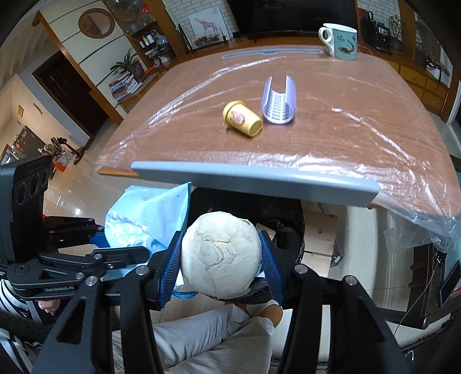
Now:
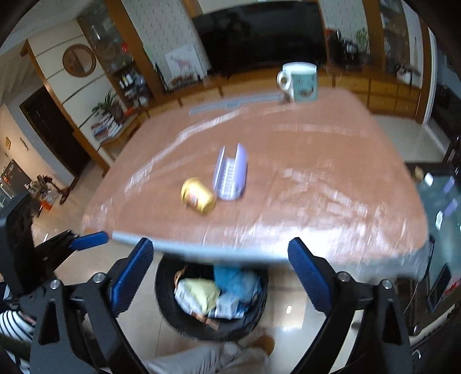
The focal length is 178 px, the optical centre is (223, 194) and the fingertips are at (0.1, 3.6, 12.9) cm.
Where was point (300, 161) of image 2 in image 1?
[348, 104]
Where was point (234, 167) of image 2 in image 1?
[285, 93]
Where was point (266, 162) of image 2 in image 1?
[314, 98]
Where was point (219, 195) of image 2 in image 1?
[268, 118]
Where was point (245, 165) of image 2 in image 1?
[295, 94]
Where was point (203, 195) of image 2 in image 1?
[250, 115]
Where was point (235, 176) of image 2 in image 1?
[287, 99]
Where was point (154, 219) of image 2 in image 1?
[186, 146]
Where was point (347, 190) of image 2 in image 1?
[395, 138]
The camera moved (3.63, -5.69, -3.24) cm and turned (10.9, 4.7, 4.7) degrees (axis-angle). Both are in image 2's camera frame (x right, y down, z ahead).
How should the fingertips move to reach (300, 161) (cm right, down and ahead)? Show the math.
Match in image 1: (348, 104)
Lens distortion: too large to triangulate
Depth ≈ 25.7 cm
Right of the camera ≈ 12.1 cm
Down from the camera ≈ -5.1 cm
Offset = (right, down, depth) − fingertips = (12.1, -5.1, 25.7) − (0.1, 3.6, 12.9) = (12.0, -8.7, 12.8) cm
Between the fingers? no
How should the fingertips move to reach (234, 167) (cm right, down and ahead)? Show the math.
Match in image 1: (285, 93)
Lens distortion: too large to triangulate
Depth ≈ 24.1 cm
Right of the camera = (x − centre x) × depth ÷ focal length = (234 − 223) × 24.1 ÷ 178 = 1.5 cm
Down from the camera = (y − centre y) × depth ÷ focal length = (167 − 194) × 24.1 ÷ 178 = -3.7 cm
Offset = (right, down, depth) − fingertips = (1.5, -3.7, 24.1) − (0.1, 3.6, 12.9) = (1.4, -7.3, 11.2) cm
Between the fingers? no
